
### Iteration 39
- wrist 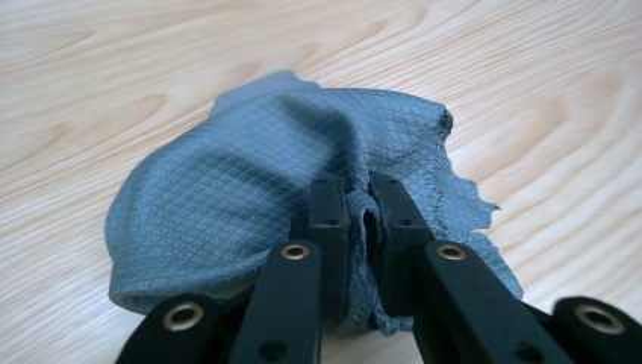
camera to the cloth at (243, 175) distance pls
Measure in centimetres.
10.2 centimeters
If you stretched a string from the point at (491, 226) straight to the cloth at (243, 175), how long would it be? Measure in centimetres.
10.0 centimeters
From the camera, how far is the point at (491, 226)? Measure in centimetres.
13.2 centimeters
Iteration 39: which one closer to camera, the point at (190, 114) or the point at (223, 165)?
The point at (223, 165)
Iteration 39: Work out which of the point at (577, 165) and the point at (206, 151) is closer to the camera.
The point at (206, 151)

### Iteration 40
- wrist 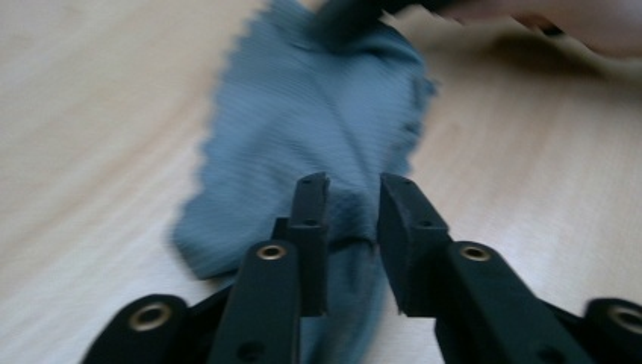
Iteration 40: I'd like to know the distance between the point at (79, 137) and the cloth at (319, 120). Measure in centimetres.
11.6 centimeters
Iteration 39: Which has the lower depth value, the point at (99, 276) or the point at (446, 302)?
The point at (446, 302)

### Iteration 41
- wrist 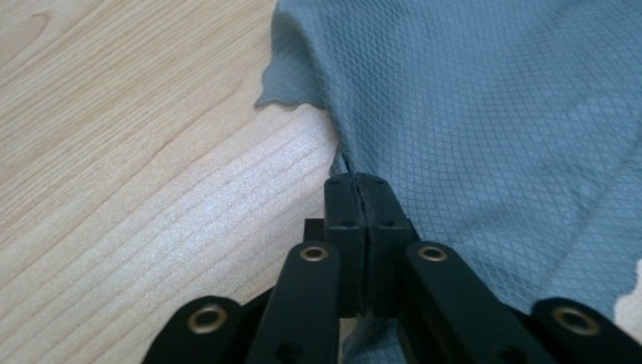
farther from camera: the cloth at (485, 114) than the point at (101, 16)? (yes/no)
No
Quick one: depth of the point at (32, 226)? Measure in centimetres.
12.4 centimeters
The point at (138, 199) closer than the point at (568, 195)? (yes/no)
No
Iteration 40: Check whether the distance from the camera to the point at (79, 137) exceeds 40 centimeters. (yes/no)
No
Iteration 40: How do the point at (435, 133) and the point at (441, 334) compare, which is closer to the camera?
The point at (441, 334)
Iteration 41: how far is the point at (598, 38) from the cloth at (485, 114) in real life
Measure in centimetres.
5.0 centimeters
